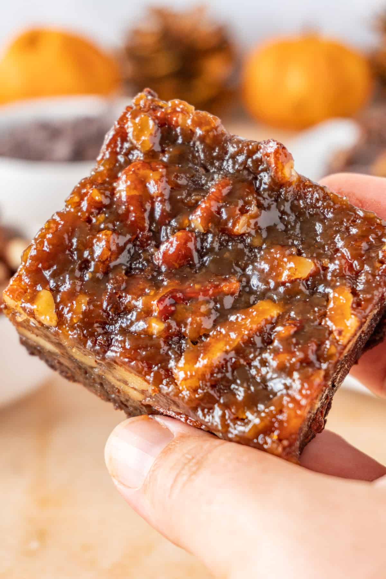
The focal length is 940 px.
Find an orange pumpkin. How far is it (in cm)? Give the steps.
Pixel: (305, 81)
Endpoints: (242, 86), (371, 77)
Size in pixels = √((371 - 242)² + (86 - 77)²) = 129 px
Real size ≈ 7.2 cm
Distance = focal length · real size / size in pixels = 940 · 7.2 / 129 = 52.5 cm
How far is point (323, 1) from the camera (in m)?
0.568
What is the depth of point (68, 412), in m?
0.357
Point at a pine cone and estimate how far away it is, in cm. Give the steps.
Pixel: (179, 57)
Endpoints: (125, 43), (234, 70)
Size in pixels = √((234 - 125)² + (70 - 43)²) = 112 px
Real size ≈ 6.4 cm
Distance = focal length · real size / size in pixels = 940 · 6.4 / 112 = 53.7 cm
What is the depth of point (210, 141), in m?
0.267
